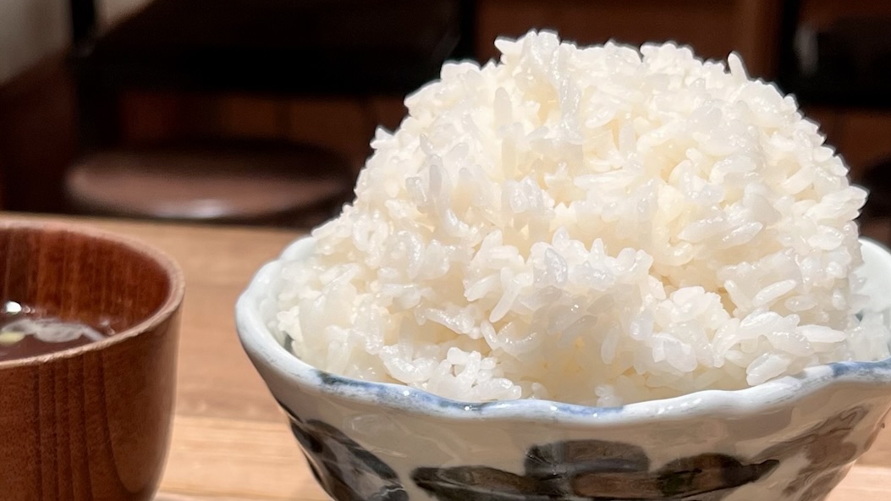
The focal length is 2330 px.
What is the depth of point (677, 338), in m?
0.490
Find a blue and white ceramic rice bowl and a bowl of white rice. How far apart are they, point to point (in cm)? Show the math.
Blue and white ceramic rice bowl: at (591, 472), depth ~ 48.5 cm
Bowl of white rice: at (591, 337), depth ~ 49.3 cm
Difference in the image plane ~ 2.9 cm
Depth difference = 49.3 - 48.5 = 0.8 cm
Distance = sqrt(difference in the image plane**2 + depth difference**2) = sqrt(2.9**2 + 0.8**2) = 3.0 cm
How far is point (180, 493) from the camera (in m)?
0.655
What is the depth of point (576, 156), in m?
0.511
